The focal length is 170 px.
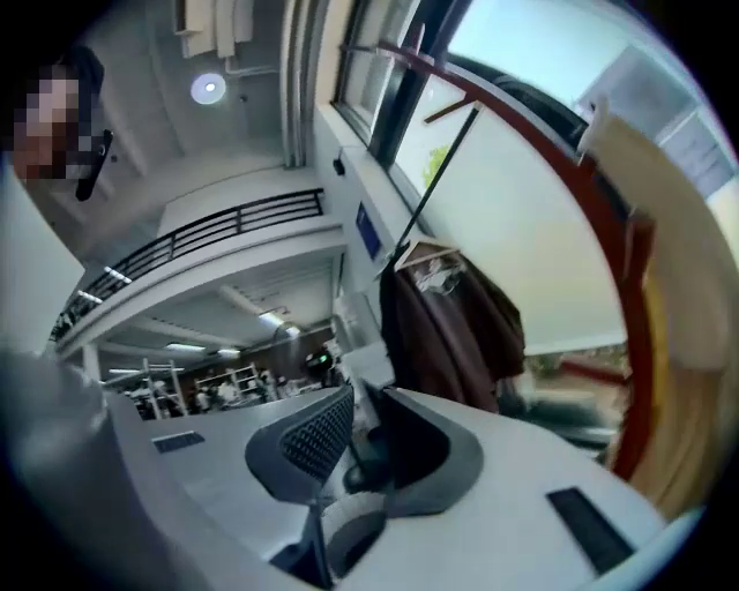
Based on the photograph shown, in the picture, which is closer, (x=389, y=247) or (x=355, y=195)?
(x=389, y=247)

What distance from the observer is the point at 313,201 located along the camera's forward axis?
2.58m

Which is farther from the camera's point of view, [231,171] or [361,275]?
[231,171]

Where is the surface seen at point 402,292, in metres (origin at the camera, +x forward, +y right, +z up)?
(0.687, 0.135, 0.030)

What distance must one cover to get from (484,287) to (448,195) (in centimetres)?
66.8

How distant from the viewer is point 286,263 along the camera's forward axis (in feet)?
7.00

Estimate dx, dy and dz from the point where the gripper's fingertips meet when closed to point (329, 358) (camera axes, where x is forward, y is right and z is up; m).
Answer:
(1.158, -0.286, -0.389)

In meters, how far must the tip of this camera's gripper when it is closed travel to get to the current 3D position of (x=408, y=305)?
0.58

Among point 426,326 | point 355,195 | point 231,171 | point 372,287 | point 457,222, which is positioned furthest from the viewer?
point 231,171

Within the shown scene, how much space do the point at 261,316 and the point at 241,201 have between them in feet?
7.24

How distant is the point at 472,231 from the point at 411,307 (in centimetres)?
68.4

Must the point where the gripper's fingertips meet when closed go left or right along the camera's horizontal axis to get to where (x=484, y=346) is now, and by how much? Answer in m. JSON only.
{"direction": "right", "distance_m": 0.517}

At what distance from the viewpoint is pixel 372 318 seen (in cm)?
208.7

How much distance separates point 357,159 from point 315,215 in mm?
1371

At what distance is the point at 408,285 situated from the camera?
0.68m

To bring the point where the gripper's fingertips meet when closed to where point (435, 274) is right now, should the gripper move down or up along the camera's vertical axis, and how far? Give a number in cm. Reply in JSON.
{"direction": "up", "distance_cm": 16.8}

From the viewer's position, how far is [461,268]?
0.79 m

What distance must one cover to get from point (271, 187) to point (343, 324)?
9.075ft

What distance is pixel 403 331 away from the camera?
2.167 feet

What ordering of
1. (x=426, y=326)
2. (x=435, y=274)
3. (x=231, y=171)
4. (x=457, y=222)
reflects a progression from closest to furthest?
(x=426, y=326), (x=435, y=274), (x=457, y=222), (x=231, y=171)

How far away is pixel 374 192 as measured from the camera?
4.048 feet

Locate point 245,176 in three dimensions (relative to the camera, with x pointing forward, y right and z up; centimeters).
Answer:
(257.4, -242.5, 244.9)

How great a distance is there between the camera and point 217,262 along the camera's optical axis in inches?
69.99

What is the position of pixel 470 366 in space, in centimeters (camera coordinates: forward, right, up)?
(54.6, 36.2, -23.6)

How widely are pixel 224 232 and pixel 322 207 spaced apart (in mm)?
1591

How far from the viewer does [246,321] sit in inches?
155.31

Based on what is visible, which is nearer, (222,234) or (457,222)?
(457,222)
